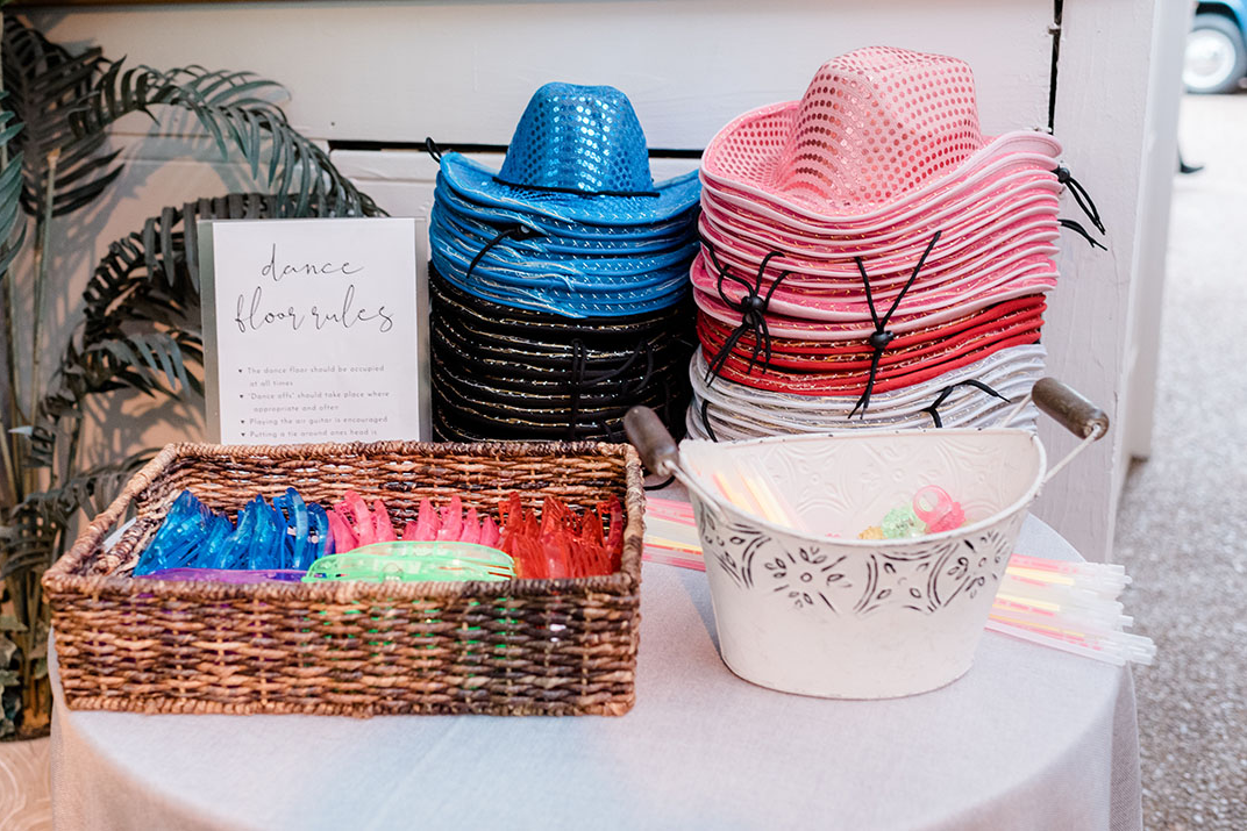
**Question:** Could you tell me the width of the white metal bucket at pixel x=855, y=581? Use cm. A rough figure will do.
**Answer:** Something like 25 centimeters.

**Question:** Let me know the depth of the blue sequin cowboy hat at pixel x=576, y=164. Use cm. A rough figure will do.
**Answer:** 152 centimeters or so.

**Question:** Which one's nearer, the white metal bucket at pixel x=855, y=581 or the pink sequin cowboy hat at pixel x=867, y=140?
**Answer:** The white metal bucket is nearer the lens.

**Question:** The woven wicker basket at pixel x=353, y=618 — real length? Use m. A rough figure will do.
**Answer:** I'd put the woven wicker basket at pixel x=353, y=618 at 0.42 meters.

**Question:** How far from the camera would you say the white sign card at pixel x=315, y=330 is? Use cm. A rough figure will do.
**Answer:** Roughly 148 centimeters.

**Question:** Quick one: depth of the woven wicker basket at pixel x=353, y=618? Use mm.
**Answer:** Close to 1117 millimeters.

